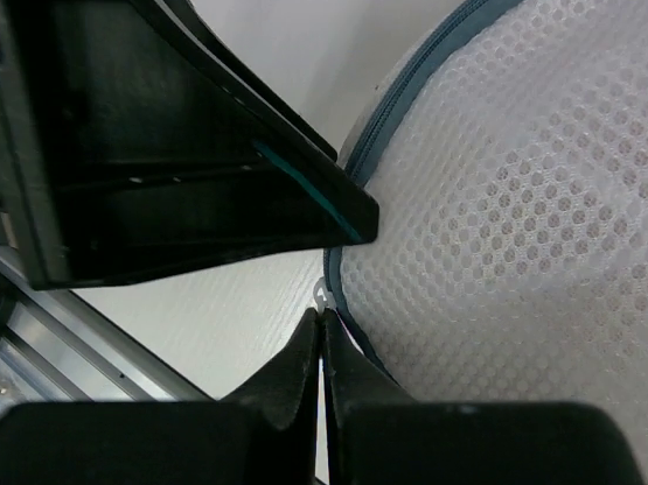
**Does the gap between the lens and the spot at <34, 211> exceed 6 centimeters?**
yes

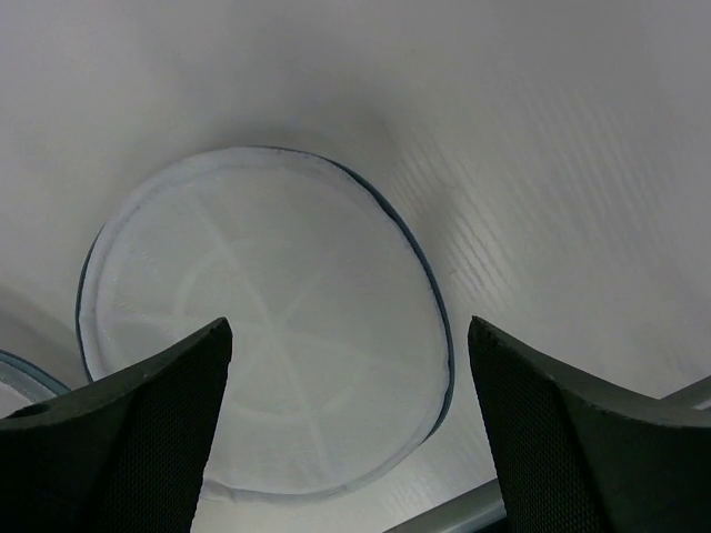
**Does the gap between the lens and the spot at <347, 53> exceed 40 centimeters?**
no

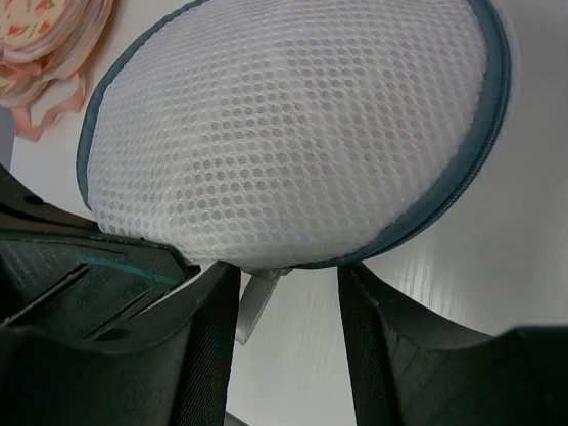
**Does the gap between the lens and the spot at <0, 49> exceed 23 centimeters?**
yes

